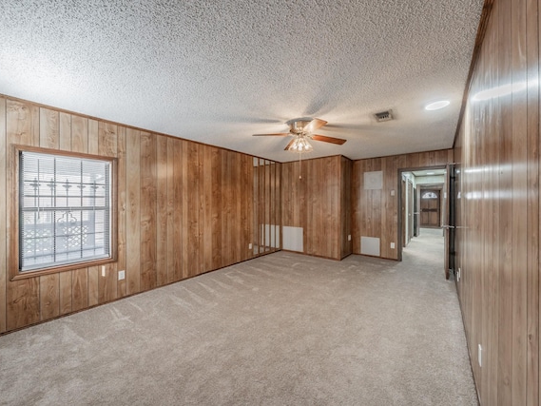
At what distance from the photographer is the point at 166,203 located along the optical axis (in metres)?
3.63

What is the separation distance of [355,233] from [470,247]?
3.67 meters

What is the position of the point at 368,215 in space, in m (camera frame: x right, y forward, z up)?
(2.26, 5.52, -0.29)

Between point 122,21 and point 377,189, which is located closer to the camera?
point 122,21

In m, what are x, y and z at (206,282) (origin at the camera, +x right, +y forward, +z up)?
(-1.01, 3.73, -1.26)

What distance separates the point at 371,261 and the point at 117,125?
5092mm

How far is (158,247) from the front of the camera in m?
3.53

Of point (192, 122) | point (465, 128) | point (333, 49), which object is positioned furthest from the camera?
point (192, 122)

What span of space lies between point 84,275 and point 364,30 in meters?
3.67

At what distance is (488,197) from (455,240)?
115 inches

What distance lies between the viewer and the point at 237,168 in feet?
15.8

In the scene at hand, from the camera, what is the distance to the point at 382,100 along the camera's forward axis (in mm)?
2369

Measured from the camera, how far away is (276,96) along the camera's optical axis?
2286 millimetres

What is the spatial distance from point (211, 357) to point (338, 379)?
1020 mm

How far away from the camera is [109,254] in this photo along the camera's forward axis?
3.06 meters

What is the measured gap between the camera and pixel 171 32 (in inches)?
57.4

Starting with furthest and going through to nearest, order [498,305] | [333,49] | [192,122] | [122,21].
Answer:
[192,122]
[333,49]
[122,21]
[498,305]

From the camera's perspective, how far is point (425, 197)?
36.8 ft

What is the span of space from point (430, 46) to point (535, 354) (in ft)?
5.74

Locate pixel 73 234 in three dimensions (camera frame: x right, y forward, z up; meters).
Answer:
(-2.40, 2.83, -0.38)

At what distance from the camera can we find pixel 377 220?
538 cm

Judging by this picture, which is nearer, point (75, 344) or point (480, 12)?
point (480, 12)

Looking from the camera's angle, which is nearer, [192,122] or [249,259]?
[192,122]
